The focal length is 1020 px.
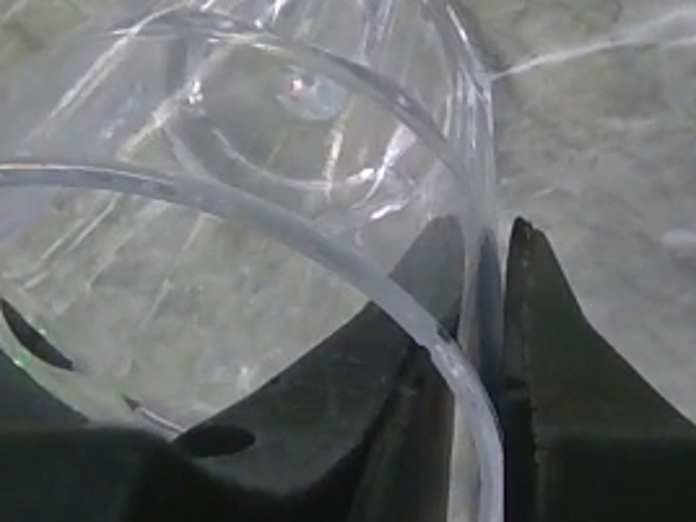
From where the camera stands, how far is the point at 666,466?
0.033 meters

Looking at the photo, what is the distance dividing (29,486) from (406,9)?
0.152 m

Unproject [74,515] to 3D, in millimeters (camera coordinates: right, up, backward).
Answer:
(-8, -8, -35)

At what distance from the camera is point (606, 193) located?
193mm

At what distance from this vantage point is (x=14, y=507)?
0.117 ft

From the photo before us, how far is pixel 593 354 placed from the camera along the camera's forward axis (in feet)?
0.306

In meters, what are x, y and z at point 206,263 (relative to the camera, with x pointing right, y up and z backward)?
(-0.029, 0.000, -0.223)

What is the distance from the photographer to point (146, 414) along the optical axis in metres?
0.242

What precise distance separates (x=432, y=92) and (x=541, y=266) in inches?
2.71

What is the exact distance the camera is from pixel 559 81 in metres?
0.181

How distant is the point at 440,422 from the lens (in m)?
0.097

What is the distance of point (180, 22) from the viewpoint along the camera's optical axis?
0.603 feet

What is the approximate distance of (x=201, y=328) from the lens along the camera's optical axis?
232mm

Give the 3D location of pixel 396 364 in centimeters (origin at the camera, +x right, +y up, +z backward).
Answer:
(0.5, -0.9, -9.4)
